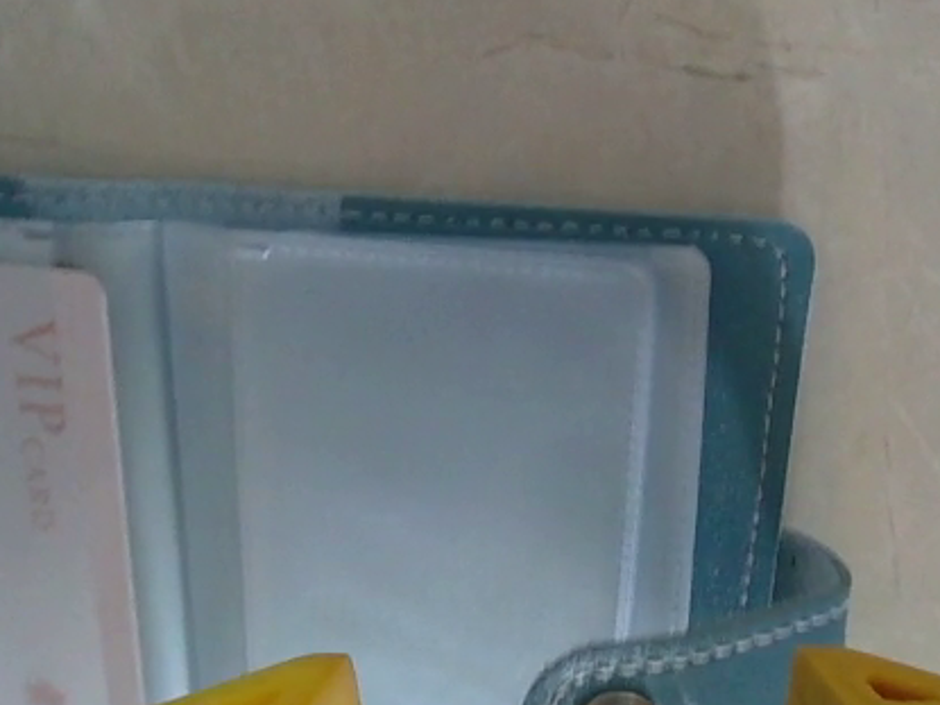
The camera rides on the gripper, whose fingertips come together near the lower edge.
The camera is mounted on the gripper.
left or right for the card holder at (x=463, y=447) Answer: left
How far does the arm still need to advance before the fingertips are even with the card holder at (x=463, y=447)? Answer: 3.8 centimetres
